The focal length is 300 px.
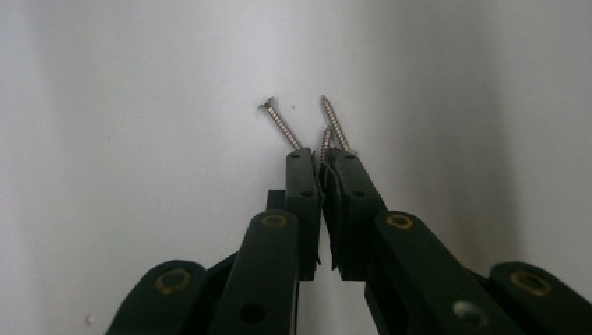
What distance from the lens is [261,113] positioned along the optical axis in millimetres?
109

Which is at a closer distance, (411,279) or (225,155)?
(411,279)

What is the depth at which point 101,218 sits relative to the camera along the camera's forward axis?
0.362ft

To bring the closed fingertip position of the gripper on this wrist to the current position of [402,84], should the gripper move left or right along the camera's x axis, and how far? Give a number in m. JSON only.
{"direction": "right", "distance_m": 0.030}

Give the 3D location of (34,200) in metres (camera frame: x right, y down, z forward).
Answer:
(-0.095, 0.012, 0.110)

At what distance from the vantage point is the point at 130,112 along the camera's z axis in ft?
0.356

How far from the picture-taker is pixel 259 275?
0.176ft

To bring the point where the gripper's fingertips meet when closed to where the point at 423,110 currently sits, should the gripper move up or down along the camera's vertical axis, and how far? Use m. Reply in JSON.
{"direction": "up", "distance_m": 0.029}

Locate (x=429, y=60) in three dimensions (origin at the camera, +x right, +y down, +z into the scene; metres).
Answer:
(0.049, -0.039, 0.109)

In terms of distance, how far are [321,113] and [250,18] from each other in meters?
0.042

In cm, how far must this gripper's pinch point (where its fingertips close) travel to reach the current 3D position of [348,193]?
3.7

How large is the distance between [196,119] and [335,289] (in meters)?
0.080

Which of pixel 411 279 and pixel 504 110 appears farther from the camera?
pixel 504 110

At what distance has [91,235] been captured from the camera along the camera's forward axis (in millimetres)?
111

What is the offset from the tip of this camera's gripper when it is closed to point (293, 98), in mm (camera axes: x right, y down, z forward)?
(-9, -33, -4)

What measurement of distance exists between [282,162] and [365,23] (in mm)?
58

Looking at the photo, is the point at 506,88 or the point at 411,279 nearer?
the point at 411,279

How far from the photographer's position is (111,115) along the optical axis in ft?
0.356

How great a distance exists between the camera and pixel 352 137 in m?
0.110

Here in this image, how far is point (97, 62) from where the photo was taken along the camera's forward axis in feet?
0.354

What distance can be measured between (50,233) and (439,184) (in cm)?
14.4

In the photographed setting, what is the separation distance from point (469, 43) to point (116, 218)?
0.143 metres

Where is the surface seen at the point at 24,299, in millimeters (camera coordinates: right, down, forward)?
(-100, 49, 112)

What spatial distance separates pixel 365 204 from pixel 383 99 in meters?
0.051

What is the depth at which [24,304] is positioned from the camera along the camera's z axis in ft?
0.367
